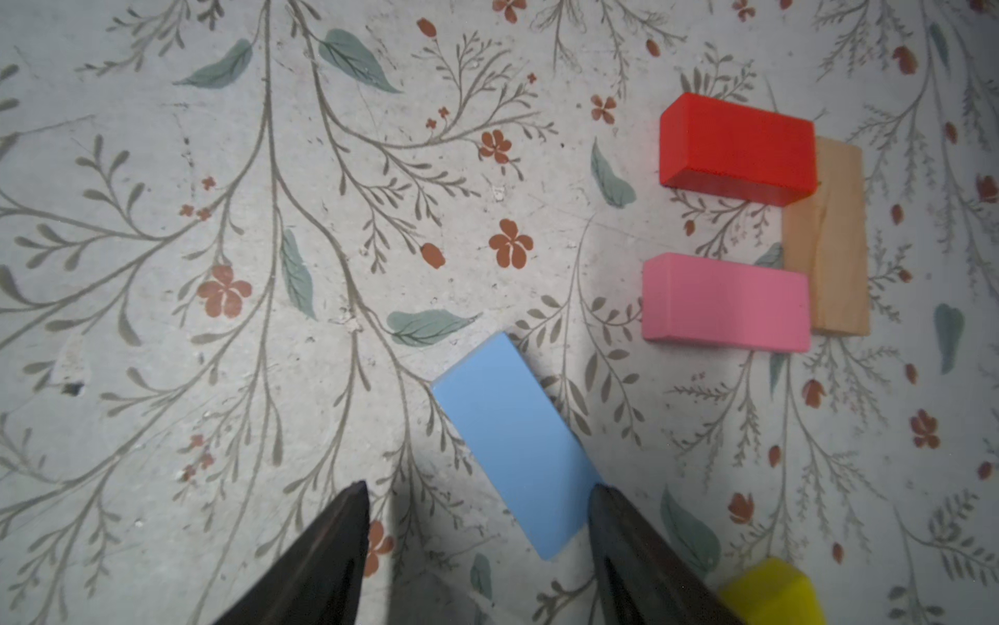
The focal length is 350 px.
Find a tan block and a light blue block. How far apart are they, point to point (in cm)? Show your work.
Tan block: pixel (827, 217), depth ≈ 14.1 cm
Light blue block: pixel (525, 448), depth ≈ 10.5 cm
Difference across the image ≈ 14.6 cm
Depth difference = 14.1 - 10.5 = 3.6 cm
Distance = √(difference across the image² + depth difference²) = √(14.6² + 3.6²) = 15.0 cm
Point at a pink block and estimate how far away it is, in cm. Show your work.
Location: (713, 302)
Edges: (643, 295), (808, 310)
Size in the image = √((808 - 643)² + (310 - 295)²) = 166 px
True size ≈ 6.3 cm
Distance = focal length · true size / size in the image = 350 · 6.3 / 166 = 13.3 cm
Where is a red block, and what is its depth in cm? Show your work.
Location: (733, 150)
Edges: (660, 136), (815, 164)
Size in the image = √((815 - 660)² + (164 - 136)²) = 158 px
True size ≈ 6.3 cm
Distance = focal length · true size / size in the image = 350 · 6.3 / 158 = 14.0 cm
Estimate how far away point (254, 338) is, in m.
0.11
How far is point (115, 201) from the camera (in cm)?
10.8
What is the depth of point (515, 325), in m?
0.13
